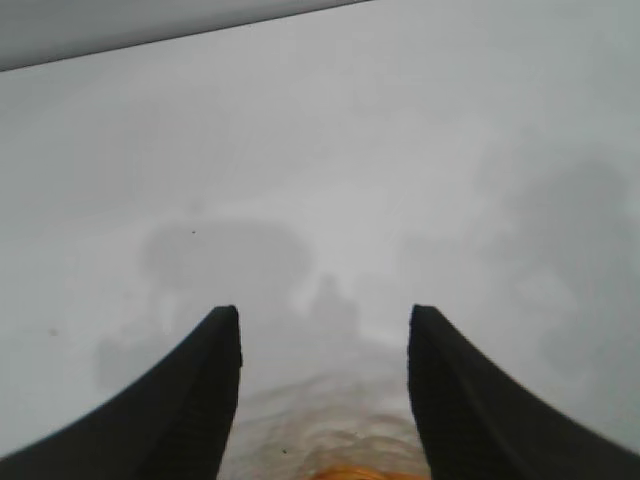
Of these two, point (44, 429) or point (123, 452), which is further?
point (44, 429)

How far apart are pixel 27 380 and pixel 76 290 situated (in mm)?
50

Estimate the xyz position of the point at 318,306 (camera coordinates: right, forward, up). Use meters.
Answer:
(-0.004, 0.275, -0.043)

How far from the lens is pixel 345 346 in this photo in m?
0.272

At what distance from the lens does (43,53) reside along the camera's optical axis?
325mm

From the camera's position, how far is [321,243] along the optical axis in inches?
11.06

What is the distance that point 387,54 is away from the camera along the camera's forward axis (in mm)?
314

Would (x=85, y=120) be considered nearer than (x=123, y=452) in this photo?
No

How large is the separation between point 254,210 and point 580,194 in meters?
0.182

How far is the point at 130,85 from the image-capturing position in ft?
0.999

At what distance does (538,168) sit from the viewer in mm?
293

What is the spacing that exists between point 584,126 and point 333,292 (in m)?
0.180

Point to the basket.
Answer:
(349,470)

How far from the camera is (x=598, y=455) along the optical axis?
0.066 metres

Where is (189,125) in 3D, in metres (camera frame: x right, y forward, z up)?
(-0.079, 0.299, 0.058)

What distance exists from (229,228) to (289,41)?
0.122 metres

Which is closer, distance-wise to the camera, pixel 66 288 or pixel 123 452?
pixel 123 452

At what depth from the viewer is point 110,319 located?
0.270m
